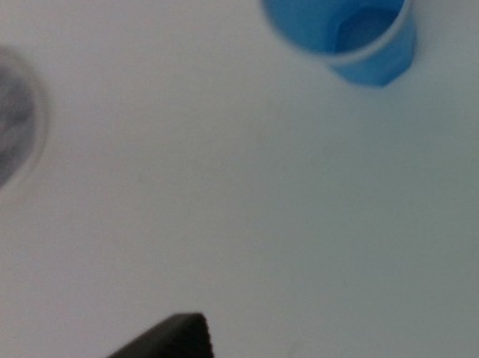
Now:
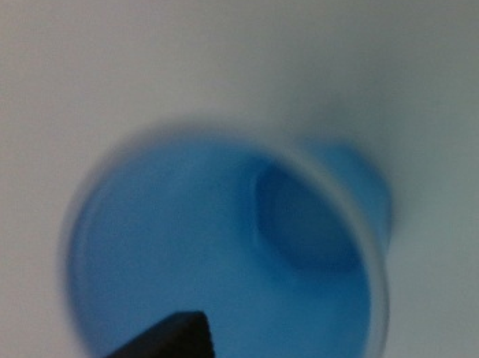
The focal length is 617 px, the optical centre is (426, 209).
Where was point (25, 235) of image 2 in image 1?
[218, 52]
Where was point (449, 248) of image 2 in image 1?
[464, 82]
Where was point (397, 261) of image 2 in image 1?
[432, 87]
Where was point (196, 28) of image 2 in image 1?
out of view
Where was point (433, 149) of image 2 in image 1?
[463, 26]
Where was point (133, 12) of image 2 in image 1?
out of view
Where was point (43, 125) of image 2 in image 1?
out of view
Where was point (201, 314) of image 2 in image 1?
on the gripper
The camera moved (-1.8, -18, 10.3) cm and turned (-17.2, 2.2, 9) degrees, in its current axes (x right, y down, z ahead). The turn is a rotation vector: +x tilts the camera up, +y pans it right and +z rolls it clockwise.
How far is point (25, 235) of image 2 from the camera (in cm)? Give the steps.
Same point in image 1: (218, 52)
Lens distortion: small
Without the rotation = (218, 52) rotated by (17.2, -2.2, -9) degrees = (121, -128)
Shift in y = -128 − 235 = -363 px
Pixels from centre = -128 − 209 = -337 px
Depth = (focal length × move down − pixels from centre × move ahead) ÷ shift = (617 × (-18) − (-337) × 10.3) ÷ (-363) = (-11106 − (-3471.1)) ÷ (-363) = -7634.9 ÷ (-363) = 21.0 cm
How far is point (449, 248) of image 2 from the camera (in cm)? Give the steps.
Same point in image 1: (464, 82)
Lens distortion: small
Without the rotation = (464, 82) rotated by (17.2, -2.2, -9) degrees = (405, -133)
Shift in y = -133 − 248 = -381 px
Pixels from centre = -133 − 209 = -342 px
Depth = (focal length × move down − pixels from centre × move ahead) ÷ shift = (617 × (-18) − (-342) × 10.3) ÷ (-381) = (-11106 − (-3522.6)) ÷ (-381) = -7583.4 ÷ (-381) = 19.9 cm
